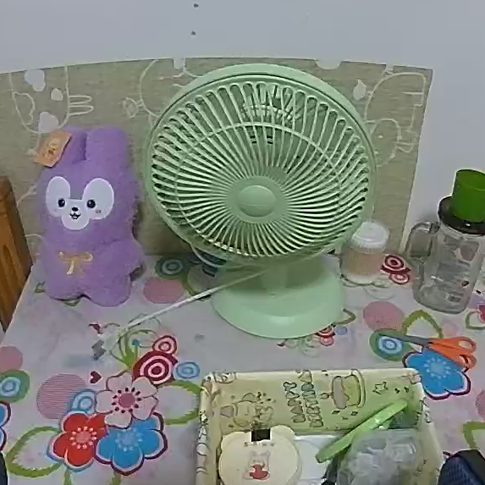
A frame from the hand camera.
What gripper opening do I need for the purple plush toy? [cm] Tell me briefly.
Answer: roughly 11.2 cm
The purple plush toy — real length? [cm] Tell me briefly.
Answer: Best guess, 21.8 cm.
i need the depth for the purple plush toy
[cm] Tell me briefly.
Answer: Close to 60.7 cm.
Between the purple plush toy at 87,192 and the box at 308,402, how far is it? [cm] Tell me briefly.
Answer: 35.7 cm
